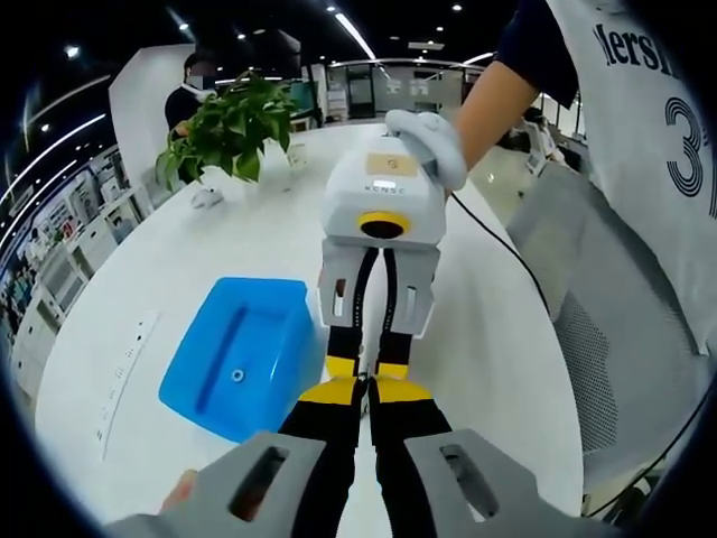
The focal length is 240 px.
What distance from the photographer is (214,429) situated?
0.122m

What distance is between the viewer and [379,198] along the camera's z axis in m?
0.108

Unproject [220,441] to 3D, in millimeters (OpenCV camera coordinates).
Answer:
(-138, 167, 152)

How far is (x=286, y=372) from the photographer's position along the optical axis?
0.620 ft

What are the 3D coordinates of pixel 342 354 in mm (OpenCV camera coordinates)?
(-14, 59, 157)

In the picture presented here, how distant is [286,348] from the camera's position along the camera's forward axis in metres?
0.192

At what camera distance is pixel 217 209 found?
0.551 metres

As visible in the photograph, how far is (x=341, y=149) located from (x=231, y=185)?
447 millimetres

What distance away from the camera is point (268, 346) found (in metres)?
0.235

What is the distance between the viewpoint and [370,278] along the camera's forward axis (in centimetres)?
30.9

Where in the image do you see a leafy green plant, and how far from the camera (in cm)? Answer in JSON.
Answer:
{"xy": [230, 124], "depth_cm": 35.9}

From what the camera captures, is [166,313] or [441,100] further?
[441,100]

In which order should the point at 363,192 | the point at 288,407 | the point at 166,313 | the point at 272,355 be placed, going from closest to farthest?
the point at 363,192 < the point at 288,407 < the point at 272,355 < the point at 166,313

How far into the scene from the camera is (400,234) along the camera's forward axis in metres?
0.127

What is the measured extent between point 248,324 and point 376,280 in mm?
173

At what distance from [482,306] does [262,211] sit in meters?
0.478

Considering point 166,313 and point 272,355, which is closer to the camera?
point 272,355

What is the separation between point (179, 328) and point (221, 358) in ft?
0.347
